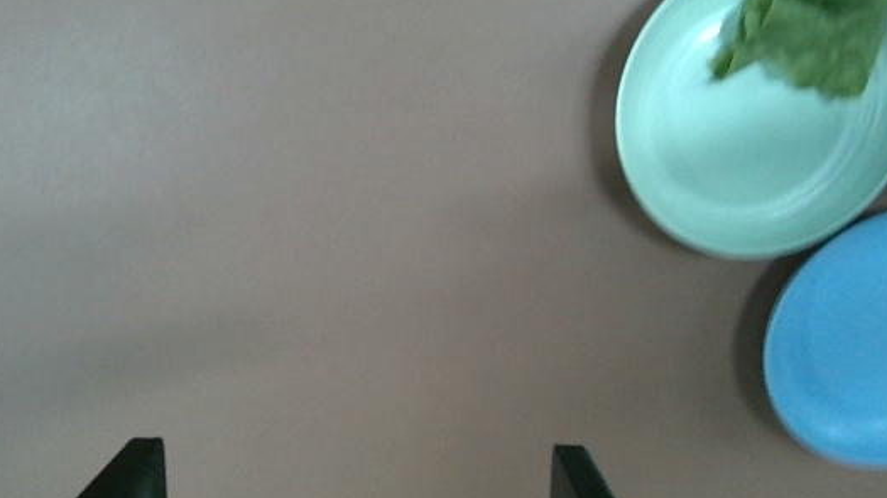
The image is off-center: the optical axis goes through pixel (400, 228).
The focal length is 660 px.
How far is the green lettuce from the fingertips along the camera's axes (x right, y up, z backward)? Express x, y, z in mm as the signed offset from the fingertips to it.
269, 193, -242
